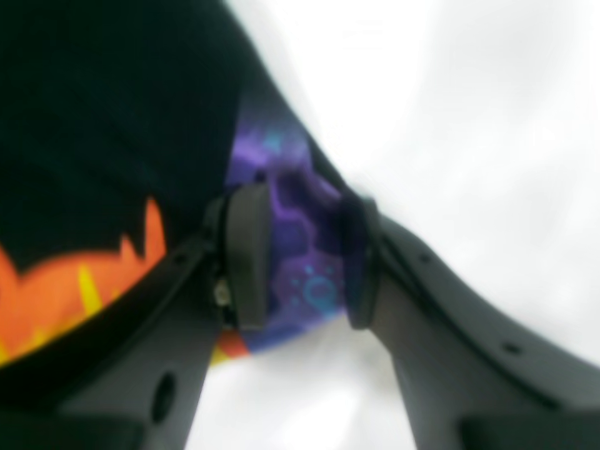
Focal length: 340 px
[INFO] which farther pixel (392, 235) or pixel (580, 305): Pixel (580, 305)
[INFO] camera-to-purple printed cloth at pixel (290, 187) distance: 4.8 inches
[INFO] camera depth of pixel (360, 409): 5.0 inches
